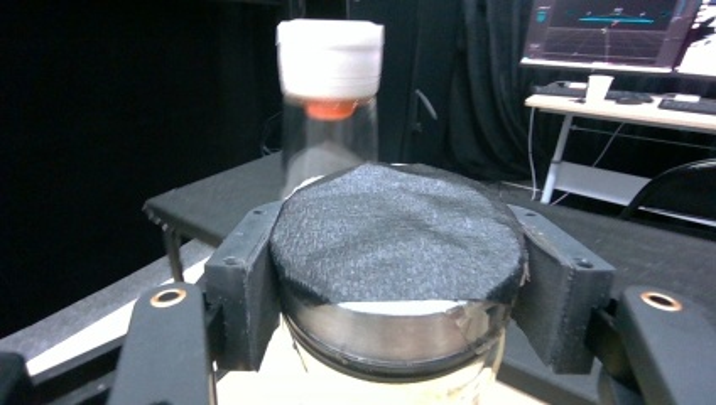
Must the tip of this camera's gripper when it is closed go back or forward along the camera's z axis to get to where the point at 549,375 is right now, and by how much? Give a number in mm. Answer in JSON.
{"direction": "forward", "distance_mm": 49}

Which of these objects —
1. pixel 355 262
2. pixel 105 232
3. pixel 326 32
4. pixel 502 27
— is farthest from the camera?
pixel 502 27

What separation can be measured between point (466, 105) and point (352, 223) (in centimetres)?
232.2

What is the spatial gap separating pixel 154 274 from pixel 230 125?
2.071 feet

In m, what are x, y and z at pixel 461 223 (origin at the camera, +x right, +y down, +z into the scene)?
(0.019, 0.004, 0.065)

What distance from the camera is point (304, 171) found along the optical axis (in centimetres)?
21.1

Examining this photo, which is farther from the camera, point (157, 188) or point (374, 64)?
point (157, 188)

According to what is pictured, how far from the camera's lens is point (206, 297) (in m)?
0.067

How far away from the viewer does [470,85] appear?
6.976ft

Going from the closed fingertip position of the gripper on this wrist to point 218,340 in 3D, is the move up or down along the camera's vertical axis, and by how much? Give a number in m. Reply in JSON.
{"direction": "down", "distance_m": 0.018}

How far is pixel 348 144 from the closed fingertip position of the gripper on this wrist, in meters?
0.103

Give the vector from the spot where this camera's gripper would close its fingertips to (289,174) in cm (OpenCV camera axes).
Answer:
(-4.9, -2.3, 10.8)

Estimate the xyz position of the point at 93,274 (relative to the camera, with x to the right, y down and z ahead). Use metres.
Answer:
(-0.807, 0.222, 1.116)

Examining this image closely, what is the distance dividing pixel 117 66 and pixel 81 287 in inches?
25.99

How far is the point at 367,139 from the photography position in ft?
0.703

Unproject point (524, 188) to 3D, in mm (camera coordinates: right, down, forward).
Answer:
(1019, -84, 2232)

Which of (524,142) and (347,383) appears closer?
(347,383)

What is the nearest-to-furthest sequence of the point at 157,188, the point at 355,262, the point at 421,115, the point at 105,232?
the point at 355,262 → the point at 105,232 → the point at 157,188 → the point at 421,115

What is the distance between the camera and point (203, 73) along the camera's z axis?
129.8 cm

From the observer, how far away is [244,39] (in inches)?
56.33

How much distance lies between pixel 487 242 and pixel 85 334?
1.785ft

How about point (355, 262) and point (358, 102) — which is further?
point (358, 102)

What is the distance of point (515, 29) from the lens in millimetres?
1906

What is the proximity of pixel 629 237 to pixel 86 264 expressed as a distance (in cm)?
130.7

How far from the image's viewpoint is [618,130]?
5.608ft

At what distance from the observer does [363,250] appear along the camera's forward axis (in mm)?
62

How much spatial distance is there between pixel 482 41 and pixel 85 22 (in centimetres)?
182.3
